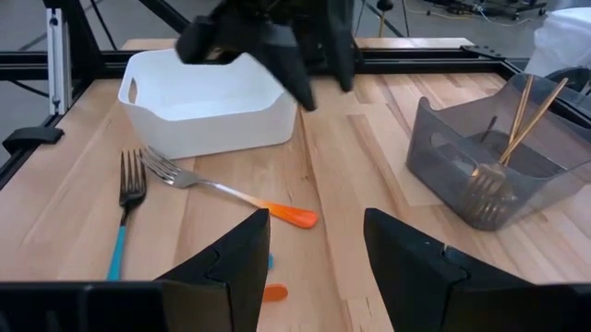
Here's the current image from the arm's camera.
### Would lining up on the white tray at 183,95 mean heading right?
no

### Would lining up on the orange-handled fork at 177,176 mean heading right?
no

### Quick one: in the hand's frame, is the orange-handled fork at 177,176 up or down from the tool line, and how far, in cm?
It's 6.9cm down.

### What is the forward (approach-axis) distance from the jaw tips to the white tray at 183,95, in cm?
The white tray at 183,95: 33.7cm.

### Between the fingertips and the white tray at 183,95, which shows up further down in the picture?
The fingertips are further down in the picture.

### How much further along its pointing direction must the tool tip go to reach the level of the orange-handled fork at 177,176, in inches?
Approximately 8.2in.

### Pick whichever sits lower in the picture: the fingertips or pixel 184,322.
In the picture, pixel 184,322 appears lower than the fingertips.

